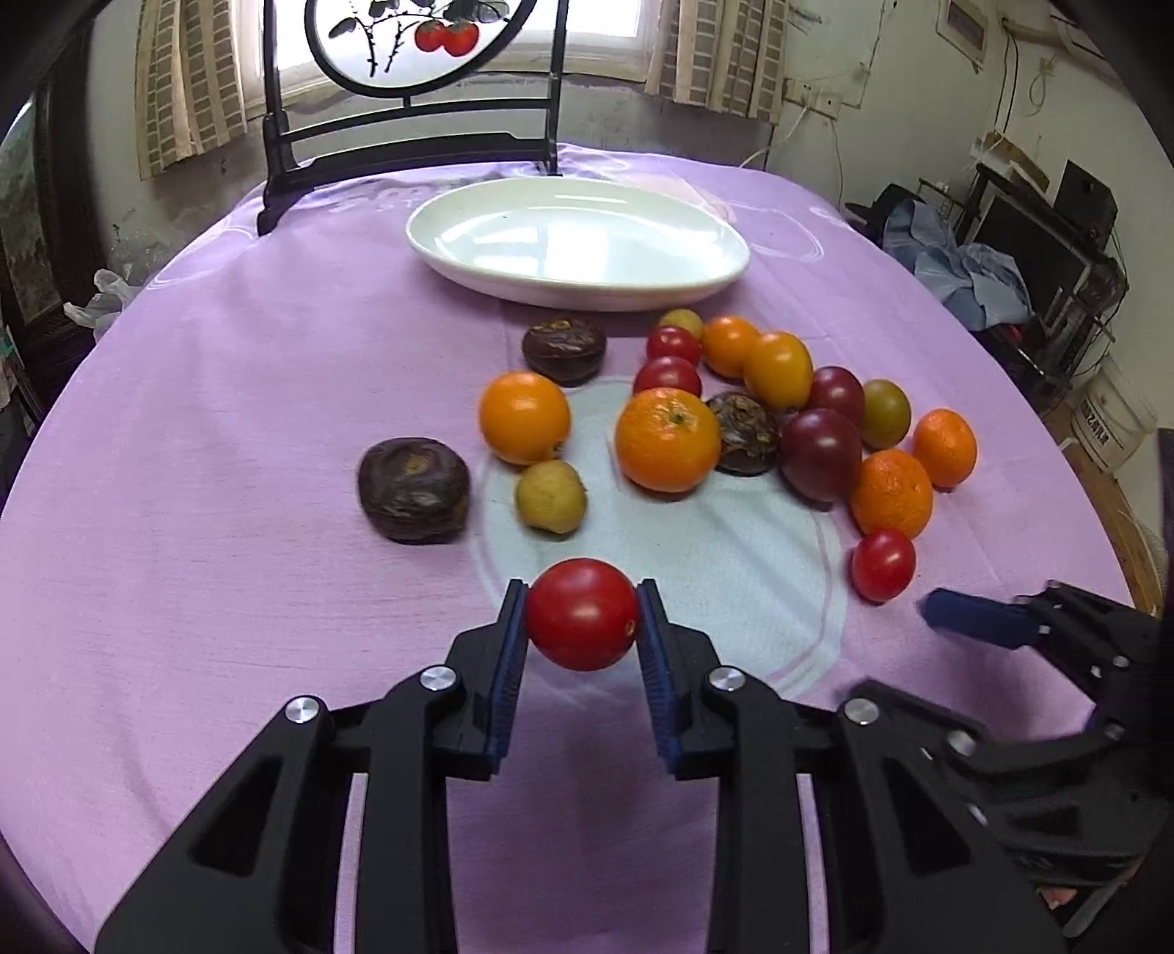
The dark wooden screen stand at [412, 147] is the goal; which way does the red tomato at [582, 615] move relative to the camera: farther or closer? farther
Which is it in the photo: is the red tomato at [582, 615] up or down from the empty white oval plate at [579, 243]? down
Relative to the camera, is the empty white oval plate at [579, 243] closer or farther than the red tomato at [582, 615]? farther
